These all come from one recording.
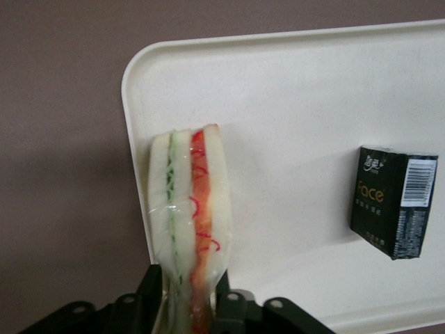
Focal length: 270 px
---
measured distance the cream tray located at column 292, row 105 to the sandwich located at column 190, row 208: 123 millimetres.
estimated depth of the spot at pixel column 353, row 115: 219 millimetres.
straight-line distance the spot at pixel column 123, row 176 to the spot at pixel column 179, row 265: 104 millimetres.
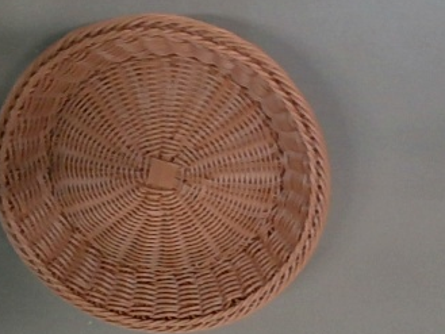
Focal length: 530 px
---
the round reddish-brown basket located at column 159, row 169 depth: 486 millimetres.
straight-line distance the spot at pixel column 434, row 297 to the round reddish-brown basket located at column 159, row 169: 311 millimetres.
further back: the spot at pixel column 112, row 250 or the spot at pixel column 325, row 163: The spot at pixel column 112, row 250.
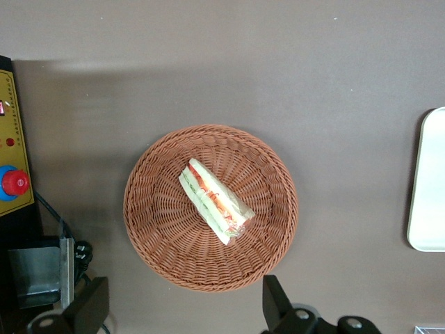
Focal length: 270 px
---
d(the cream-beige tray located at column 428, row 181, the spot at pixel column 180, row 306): 529 millimetres.
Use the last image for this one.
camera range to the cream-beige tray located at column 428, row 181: 485 millimetres.
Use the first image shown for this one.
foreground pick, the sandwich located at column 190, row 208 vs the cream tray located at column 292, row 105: The sandwich.
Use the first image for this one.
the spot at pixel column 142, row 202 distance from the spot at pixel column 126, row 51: 112 millimetres.
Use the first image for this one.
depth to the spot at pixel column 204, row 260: 133 millimetres.
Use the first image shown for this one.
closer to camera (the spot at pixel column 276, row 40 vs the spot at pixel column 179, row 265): The spot at pixel column 179, row 265.
